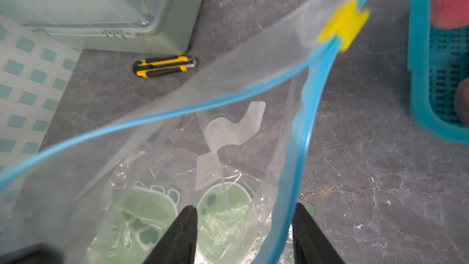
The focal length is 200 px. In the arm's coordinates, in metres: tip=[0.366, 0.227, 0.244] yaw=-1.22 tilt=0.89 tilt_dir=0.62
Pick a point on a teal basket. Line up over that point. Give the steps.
Teal basket: at (442, 52)
Going straight down, the gripper lands at: (290, 204)
Offset right in the image ≈ 0.232 m
Offset up in the image ≈ 0.191 m
Image right, in the arm's axes = (cos(yaw), sin(yaw)) = (cos(-1.22), sin(-1.22)) = (0.344, -0.939)
Image up, in the arm's axes = (-sin(yaw), cos(yaw)) = (0.939, 0.344)
Move = offset right · image right + offset up · image up = 0.232 · (0.344, -0.939) + 0.191 · (0.939, 0.344) = (0.259, -0.152) m
Target = tip + move = (0.366, 0.227) + (0.259, -0.152) = (0.625, 0.075) m
Distance to move = √(0.259² + (-0.152)²) = 0.300 m
Already lined up (within 0.02 m)? 0.300 ≥ 0.02, so no
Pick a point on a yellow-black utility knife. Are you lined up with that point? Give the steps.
Yellow-black utility knife: at (148, 67)
Going straight down, the gripper lands at: (290, 204)
Offset right in the image ≈ -0.281 m
Offset up in the image ≈ 0.253 m
Image right, in the arm's axes = (cos(yaw), sin(yaw)) = (cos(-1.22), sin(-1.22)) = (0.344, -0.939)
Image up, in the arm's axes = (-sin(yaw), cos(yaw)) = (0.939, 0.344)
Move = offset right · image right + offset up · image up = -0.281 · (0.344, -0.939) + 0.253 · (0.939, 0.344) = (0.141, 0.351) m
Target = tip + move = (0.366, 0.227) + (0.141, 0.351) = (0.507, 0.578) m
Distance to move = √(0.141² + 0.351²) = 0.378 m
Lined up (within 0.02 m)? 0.378 ≥ 0.02, so no
